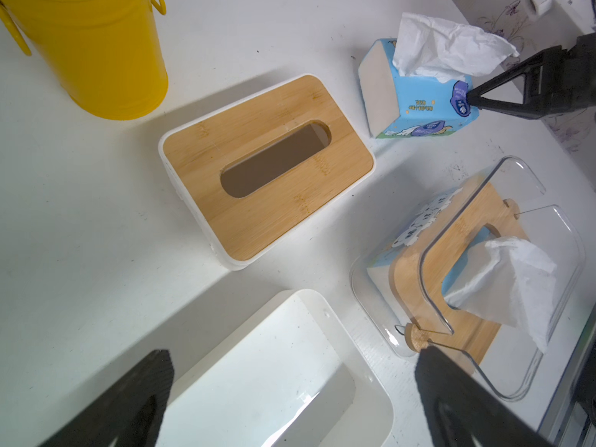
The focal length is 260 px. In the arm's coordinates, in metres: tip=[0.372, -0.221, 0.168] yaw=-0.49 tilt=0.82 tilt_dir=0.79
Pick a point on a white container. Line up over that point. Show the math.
White container: at (286, 385)
Going straight down, the gripper lands at: (247, 325)
Offset right in the picture ≈ 0.039 m
Offset up in the picture ≈ -0.050 m
Picture right, in the arm's axes = (cos(yaw), sin(yaw)) = (cos(-0.49), sin(-0.49)) = (0.882, -0.471)
Picture up, in the arm's axes = (-sin(yaw), cos(yaw)) = (0.471, 0.882)
Move = offset right × picture right + offset up × picture up = 0.039 × (0.882, -0.471) + (-0.050) × (0.471, 0.882) = (0.011, -0.062) m
Target = tip + move = (0.372, -0.221) + (0.011, -0.062) = (0.383, -0.283) m
Length of the move = √(0.011² + (-0.062)²) = 0.063 m
Lined up to begin with (within 0.02 m)? 0.063 ≥ 0.02, so no
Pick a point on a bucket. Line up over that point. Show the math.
Bucket: at (92, 35)
Going straight down, the gripper lands at: (247, 325)
Offset right in the picture ≈ -0.123 m
Offset up in the picture ≈ 0.182 m
Picture right, in the arm's axes = (cos(yaw), sin(yaw)) = (cos(-0.49), sin(-0.49)) = (0.882, -0.471)
Picture up, in the arm's axes = (-sin(yaw), cos(yaw)) = (0.471, 0.882)
Move = offset right × picture right + offset up × picture up = -0.123 × (0.882, -0.471) + 0.182 × (0.471, 0.882) = (-0.023, 0.218) m
Target = tip + move = (0.372, -0.221) + (-0.023, 0.218) = (0.349, -0.003) m
Length of the move = √((-0.023)² + 0.218²) = 0.219 m
Lined up to begin with (within 0.02 m)? 0.219 ≥ 0.02, so no
